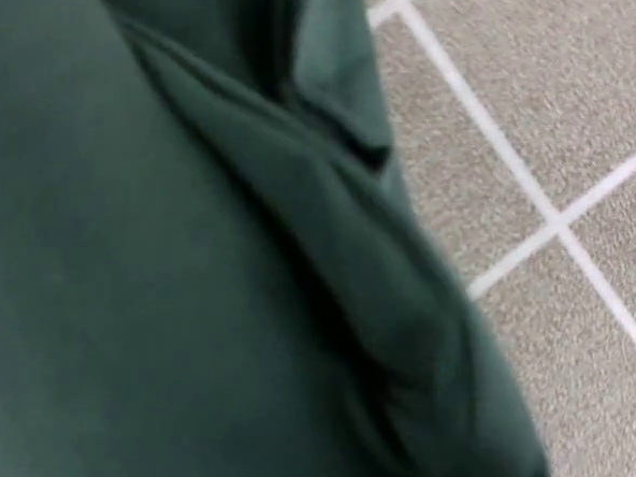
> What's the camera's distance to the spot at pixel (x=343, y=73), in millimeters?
About 154 mm from the camera.
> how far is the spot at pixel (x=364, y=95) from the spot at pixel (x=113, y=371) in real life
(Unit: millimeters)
About 56 mm.
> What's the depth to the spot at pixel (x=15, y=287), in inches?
About 5.3 in from the camera.
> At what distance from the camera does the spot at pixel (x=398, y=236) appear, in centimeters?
Maybe 13.2 cm.
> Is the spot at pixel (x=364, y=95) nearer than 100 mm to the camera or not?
No.
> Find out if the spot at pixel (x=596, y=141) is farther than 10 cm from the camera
Yes.
